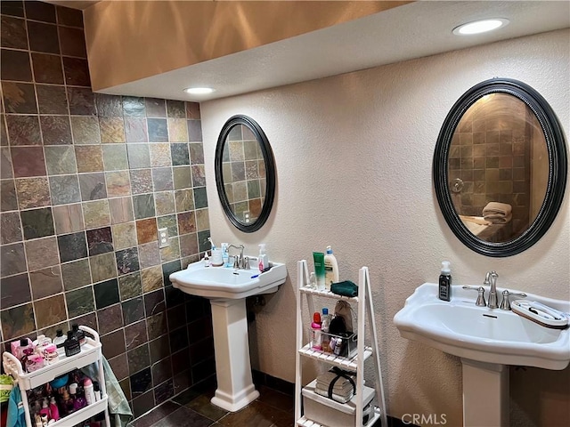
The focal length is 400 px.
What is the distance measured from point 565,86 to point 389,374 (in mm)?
1614

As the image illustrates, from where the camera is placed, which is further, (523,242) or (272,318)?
(272,318)

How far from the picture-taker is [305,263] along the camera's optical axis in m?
2.21

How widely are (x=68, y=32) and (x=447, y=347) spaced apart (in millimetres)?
2360

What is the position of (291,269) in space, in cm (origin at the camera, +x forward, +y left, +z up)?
(251, -4, -36)

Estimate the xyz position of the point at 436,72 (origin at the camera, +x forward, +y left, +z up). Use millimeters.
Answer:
(1853, -708, 658)

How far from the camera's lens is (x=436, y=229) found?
6.34 feet

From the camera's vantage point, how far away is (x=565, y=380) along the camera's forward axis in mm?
1699

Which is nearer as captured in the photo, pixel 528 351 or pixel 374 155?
pixel 528 351

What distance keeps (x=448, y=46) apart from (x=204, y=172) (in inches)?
69.5

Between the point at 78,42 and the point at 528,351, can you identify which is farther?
the point at 78,42

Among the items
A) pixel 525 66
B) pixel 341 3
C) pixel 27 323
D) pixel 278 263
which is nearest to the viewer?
pixel 341 3

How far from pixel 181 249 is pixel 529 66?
2.21 meters

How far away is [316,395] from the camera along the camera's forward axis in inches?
82.1

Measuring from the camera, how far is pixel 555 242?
1651 millimetres

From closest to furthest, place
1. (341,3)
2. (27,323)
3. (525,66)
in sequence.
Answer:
(341,3) < (525,66) < (27,323)

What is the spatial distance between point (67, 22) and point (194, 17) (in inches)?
34.4

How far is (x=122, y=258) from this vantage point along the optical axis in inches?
93.7

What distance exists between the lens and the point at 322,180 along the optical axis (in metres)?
2.29

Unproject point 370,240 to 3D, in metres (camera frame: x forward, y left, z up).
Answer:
(2.16, -0.46, -0.15)

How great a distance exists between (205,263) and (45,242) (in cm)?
103

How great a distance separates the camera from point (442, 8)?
1242 mm

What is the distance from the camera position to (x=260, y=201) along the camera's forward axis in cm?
259
